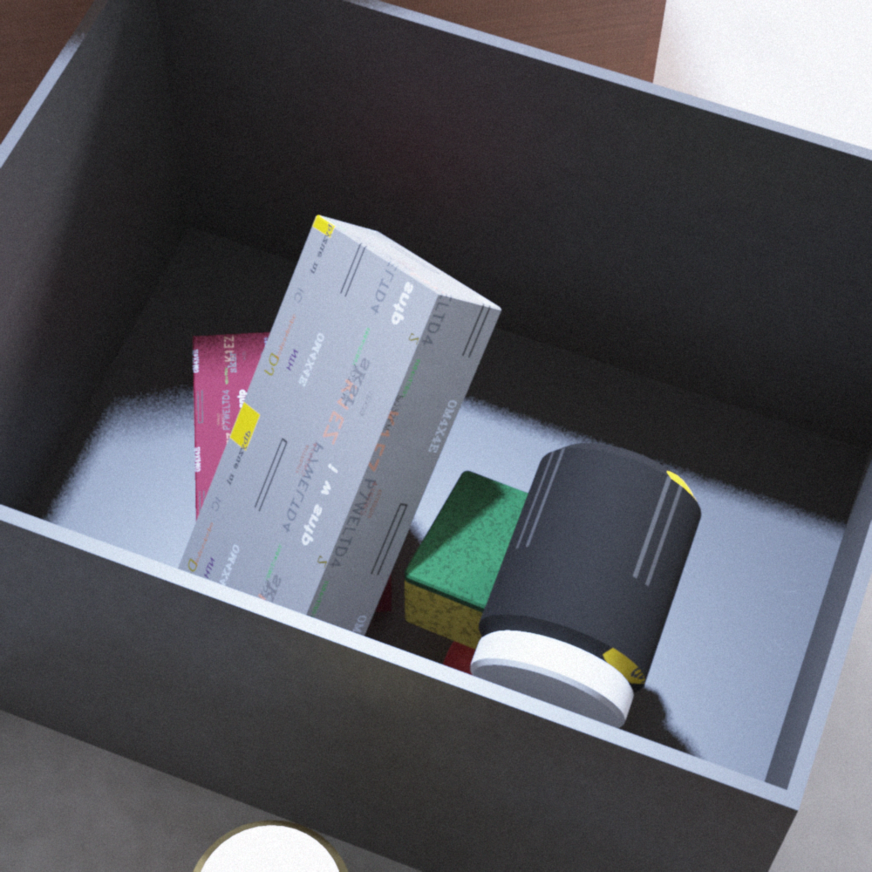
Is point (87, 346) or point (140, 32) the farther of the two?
point (87, 346)

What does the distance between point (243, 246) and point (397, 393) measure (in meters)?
0.296

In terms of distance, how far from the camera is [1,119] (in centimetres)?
100.4

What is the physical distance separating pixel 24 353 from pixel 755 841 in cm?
41.4

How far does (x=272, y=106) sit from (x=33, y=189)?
0.486 ft

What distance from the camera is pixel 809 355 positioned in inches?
38.39

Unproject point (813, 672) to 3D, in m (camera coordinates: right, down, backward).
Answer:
(0.155, 0.097, -0.807)

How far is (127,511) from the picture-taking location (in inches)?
39.28

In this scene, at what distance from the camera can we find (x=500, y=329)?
1059 millimetres

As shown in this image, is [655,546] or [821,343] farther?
[821,343]

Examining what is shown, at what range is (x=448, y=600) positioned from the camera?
869mm

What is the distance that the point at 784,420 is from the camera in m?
1.030

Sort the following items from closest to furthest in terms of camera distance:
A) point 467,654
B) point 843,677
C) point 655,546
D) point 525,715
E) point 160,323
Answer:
point 525,715 < point 655,546 < point 467,654 < point 843,677 < point 160,323

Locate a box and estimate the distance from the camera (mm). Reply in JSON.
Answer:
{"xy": [340, 427], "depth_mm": 840}

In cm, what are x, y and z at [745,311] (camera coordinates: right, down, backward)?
(15.2, -6.1, -96.6)

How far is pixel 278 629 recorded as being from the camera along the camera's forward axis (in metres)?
0.735

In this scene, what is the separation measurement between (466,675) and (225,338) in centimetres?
34.4

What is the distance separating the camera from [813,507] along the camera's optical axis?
100.5 cm
